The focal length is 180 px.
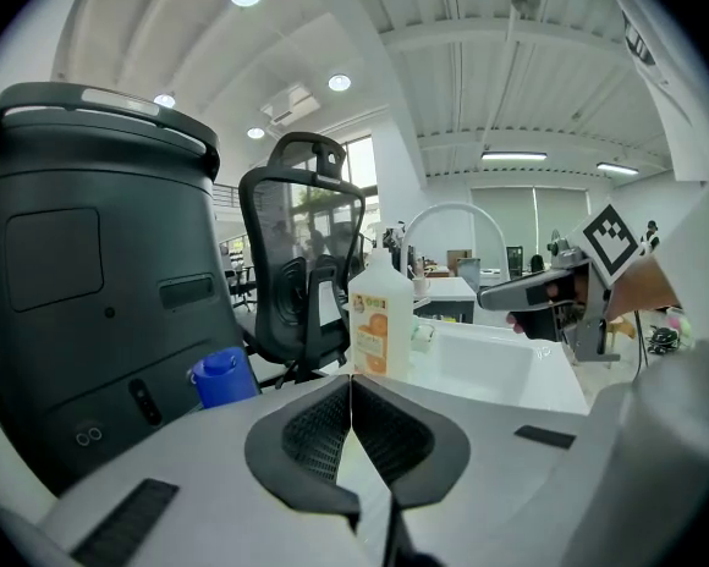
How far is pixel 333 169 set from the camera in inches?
22.77

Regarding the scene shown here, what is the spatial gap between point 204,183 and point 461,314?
1.292m

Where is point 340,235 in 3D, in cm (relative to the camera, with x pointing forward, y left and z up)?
(75.4, 5.8, 20.1)

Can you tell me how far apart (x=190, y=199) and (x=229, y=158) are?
258.01 inches

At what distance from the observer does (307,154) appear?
1.787 feet

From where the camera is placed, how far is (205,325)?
310 millimetres

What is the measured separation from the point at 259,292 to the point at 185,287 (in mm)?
317

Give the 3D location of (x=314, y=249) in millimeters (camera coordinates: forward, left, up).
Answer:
(683, 149, 127)

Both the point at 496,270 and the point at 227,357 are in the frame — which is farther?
the point at 496,270

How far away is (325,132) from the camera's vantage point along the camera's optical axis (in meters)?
4.549

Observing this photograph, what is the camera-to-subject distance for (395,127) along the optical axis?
4.102 meters

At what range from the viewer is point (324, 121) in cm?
426.2

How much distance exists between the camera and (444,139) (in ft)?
7.866

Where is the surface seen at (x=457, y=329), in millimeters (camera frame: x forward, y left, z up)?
(541, -330, -144)

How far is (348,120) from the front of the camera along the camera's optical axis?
4.094 meters

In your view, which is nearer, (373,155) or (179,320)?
(179,320)

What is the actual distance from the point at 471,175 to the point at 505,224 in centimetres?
149.6

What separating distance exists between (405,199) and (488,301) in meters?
4.986

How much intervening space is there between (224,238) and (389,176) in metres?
5.473

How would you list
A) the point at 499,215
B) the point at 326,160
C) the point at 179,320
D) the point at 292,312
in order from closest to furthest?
the point at 179,320 < the point at 326,160 < the point at 292,312 < the point at 499,215

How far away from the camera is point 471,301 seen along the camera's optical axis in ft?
3.246

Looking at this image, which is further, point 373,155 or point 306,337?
point 373,155

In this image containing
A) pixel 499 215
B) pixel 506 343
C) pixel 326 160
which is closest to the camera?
pixel 506 343
